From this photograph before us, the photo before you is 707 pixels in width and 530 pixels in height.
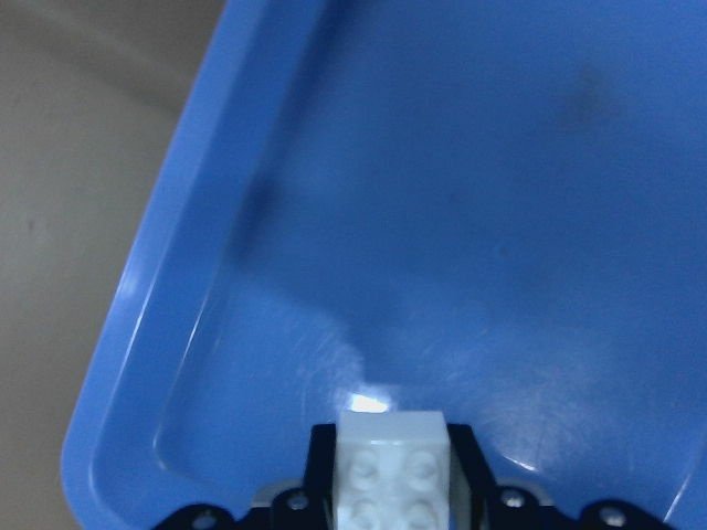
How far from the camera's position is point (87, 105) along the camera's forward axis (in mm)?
217

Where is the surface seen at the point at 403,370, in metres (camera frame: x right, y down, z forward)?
(0.019, 0.045, 0.216)

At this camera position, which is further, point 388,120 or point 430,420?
point 388,120

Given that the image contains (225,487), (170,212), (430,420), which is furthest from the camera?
(225,487)

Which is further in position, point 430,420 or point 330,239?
point 330,239

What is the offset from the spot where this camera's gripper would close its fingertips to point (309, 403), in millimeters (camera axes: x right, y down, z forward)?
(-33, 2, 61)

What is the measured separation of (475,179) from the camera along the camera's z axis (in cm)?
20.6

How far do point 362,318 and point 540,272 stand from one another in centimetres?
7.5

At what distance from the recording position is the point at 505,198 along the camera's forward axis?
0.206 m

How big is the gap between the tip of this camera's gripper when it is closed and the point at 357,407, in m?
0.061

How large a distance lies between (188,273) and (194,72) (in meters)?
0.084

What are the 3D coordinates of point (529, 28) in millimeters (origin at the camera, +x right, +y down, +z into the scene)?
(67, -92, 199)

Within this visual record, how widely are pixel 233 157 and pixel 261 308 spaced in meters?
0.064

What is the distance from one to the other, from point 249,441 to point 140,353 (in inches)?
2.50

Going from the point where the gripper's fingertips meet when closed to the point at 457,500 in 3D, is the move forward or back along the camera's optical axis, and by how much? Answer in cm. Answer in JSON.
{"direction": "back", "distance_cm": 2.3}

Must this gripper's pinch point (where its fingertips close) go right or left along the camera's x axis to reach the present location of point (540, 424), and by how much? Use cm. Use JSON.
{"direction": "right", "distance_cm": 6.5}

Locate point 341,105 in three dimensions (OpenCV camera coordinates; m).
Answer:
(-0.007, -0.065, 0.208)

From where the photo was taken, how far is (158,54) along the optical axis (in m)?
0.213

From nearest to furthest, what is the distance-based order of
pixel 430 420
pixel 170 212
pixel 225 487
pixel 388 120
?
pixel 430 420
pixel 170 212
pixel 388 120
pixel 225 487

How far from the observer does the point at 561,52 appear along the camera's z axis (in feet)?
0.653

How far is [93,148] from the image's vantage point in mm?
219

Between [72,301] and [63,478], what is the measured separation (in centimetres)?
7.4

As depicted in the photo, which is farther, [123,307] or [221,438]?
[221,438]

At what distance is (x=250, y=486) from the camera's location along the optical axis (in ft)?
0.747

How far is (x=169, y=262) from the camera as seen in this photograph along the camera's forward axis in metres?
0.190

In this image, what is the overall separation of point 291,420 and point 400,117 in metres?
0.137

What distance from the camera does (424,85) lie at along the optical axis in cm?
20.4
